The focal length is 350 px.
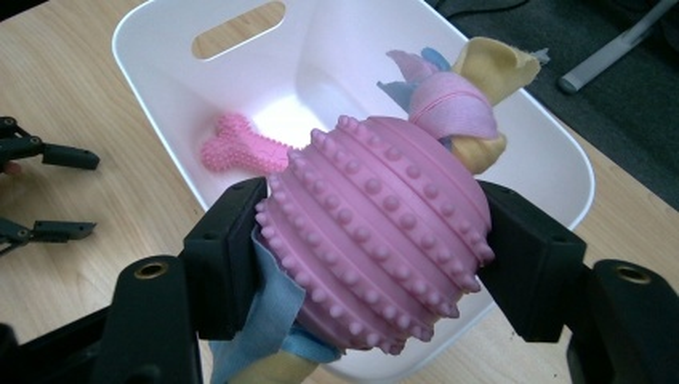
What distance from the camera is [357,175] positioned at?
73 millimetres

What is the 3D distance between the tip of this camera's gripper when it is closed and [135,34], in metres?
0.203

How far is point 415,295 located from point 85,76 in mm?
437

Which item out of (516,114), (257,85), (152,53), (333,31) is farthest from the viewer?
(257,85)

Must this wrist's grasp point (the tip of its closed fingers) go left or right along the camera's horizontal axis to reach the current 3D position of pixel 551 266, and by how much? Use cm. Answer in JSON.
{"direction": "right", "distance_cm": 3.4}

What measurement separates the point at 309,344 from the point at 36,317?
1.045 ft

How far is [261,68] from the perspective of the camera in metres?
0.320

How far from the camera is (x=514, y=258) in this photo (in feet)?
0.254

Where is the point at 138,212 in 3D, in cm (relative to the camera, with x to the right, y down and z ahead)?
(-18.3, 1.9, 31.7)

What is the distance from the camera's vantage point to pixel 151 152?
339mm

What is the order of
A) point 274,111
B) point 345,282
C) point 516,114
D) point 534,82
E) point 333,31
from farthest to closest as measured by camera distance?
point 534,82 → point 274,111 → point 333,31 → point 516,114 → point 345,282

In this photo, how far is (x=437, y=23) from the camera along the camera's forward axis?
225 millimetres

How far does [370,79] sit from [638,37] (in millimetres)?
1449

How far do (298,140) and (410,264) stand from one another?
0.949 ft

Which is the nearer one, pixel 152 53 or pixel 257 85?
pixel 152 53

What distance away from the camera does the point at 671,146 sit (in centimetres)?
114.0

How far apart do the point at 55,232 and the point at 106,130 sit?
4.64 inches

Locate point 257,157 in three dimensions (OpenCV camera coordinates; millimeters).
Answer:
(-72, -30, 308)

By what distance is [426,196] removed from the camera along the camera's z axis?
0.234ft

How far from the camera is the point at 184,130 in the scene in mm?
299

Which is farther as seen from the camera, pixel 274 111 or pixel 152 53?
pixel 274 111

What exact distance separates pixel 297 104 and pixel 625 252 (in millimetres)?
349

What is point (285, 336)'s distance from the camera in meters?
0.077

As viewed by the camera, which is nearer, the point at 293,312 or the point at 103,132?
the point at 293,312

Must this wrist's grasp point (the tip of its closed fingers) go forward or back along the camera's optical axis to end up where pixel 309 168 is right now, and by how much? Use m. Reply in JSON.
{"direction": "back", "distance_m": 0.035}

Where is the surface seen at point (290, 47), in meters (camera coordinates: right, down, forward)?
(-0.045, -0.133, 0.320)

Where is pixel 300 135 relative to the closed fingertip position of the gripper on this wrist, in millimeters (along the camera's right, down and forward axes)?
(-48, -63, 237)
